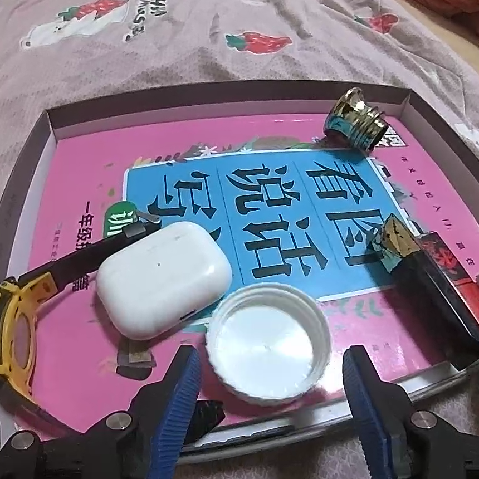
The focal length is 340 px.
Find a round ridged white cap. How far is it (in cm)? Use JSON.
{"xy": [268, 343], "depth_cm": 14.0}
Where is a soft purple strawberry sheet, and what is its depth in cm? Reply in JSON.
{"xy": [181, 28], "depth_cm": 31.4}
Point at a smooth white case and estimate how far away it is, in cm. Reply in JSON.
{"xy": [164, 284], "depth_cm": 14.0}
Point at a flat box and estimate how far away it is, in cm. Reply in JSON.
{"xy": [19, 172], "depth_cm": 16.0}
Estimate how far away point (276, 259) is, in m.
0.176
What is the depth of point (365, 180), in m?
0.223
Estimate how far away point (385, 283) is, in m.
0.177
